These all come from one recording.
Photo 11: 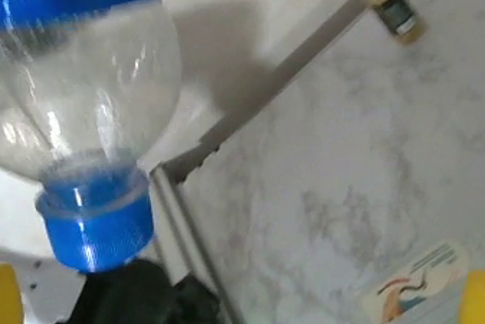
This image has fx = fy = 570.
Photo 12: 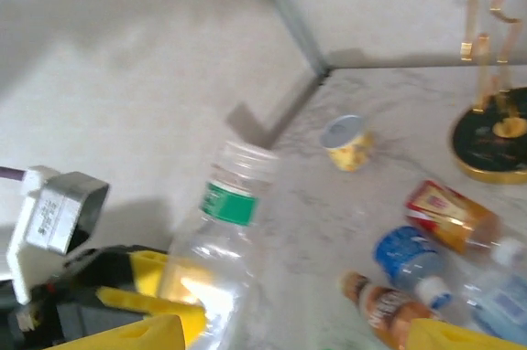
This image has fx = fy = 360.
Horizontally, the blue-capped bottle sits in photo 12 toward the right.
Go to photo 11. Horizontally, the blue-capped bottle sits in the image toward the left.
